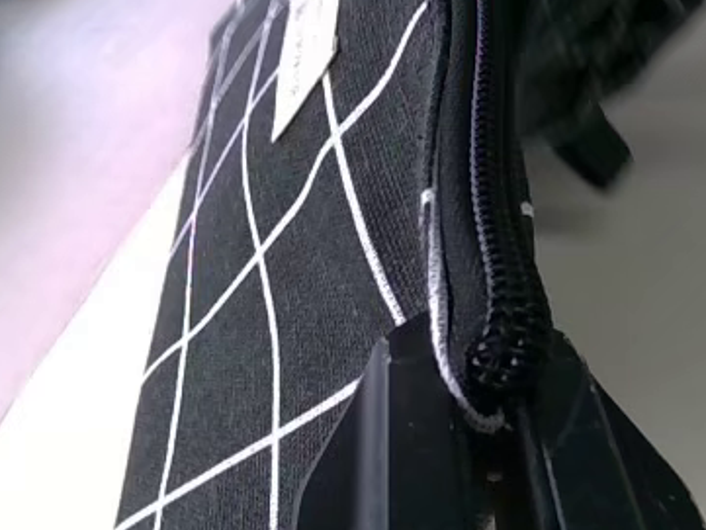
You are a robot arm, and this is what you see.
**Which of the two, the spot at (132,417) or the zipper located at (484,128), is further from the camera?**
The spot at (132,417)

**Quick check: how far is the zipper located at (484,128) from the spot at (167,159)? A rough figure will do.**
0.17 meters

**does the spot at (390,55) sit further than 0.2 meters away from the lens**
Nope

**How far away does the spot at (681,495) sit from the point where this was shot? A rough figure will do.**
0.06 meters

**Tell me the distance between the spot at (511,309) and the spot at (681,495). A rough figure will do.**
0.02 meters

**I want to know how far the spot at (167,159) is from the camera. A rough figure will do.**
0.25 meters

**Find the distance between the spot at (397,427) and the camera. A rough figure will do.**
0.07 meters

